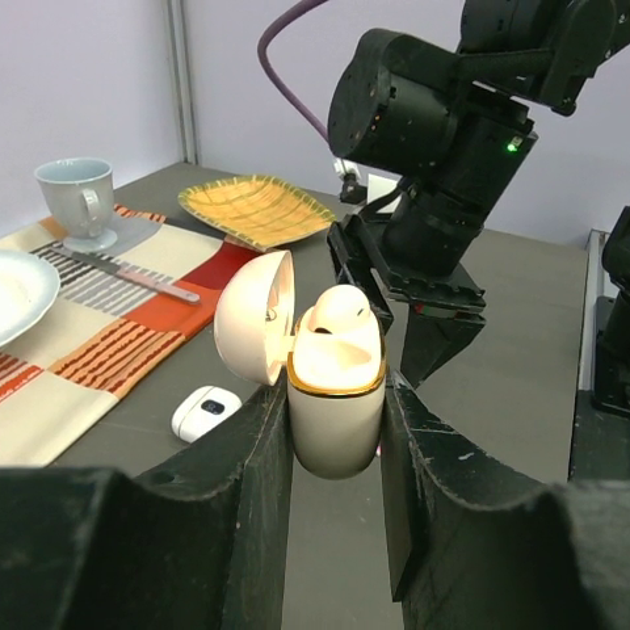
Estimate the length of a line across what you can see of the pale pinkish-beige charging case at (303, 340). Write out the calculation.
Physical size ≈ 5.1 cm
Edge pixels: (245, 264), (379, 440)
Size in pixels = √((379 - 245)² + (440 - 264)²) = 221 px
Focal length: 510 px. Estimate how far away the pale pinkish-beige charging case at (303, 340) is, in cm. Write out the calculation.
Depth = focal length · physical size / size in pixels = 510 · 5.1 / 221 = 11.8 cm
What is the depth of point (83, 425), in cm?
40.3
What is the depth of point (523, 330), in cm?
54.7
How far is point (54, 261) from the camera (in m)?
0.61
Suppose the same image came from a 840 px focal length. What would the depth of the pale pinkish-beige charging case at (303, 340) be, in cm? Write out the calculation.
Depth = focal length · physical size / size in pixels = 840 · 5.1 / 221 = 19.4 cm
